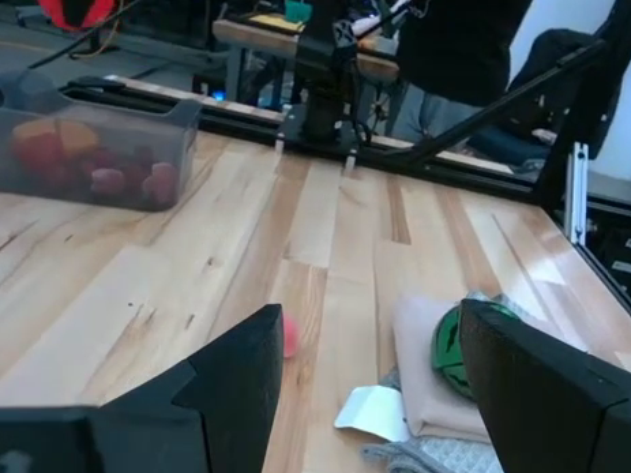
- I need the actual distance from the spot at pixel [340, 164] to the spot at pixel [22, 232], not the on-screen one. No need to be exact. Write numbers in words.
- seventeen inches
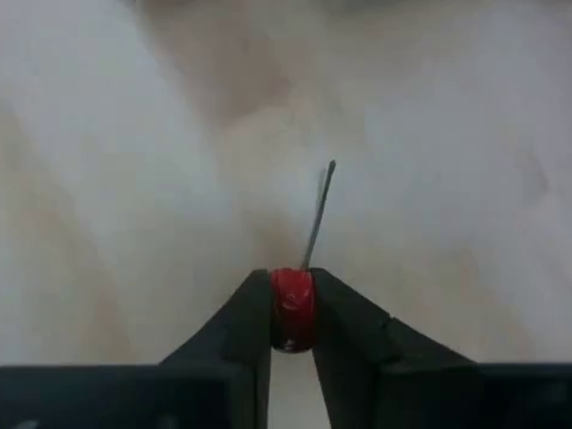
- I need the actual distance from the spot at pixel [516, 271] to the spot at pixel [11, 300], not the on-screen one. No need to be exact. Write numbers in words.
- six inches
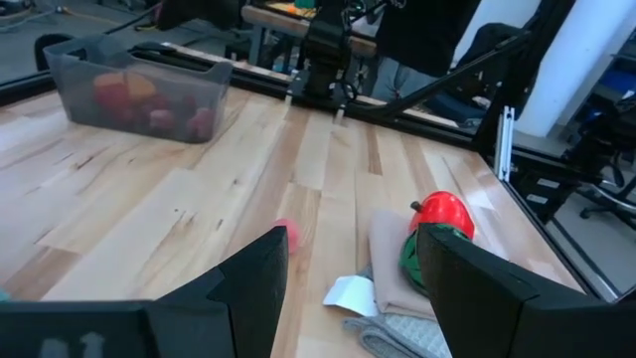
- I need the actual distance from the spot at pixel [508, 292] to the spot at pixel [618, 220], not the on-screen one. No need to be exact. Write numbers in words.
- one hundred fifty inches
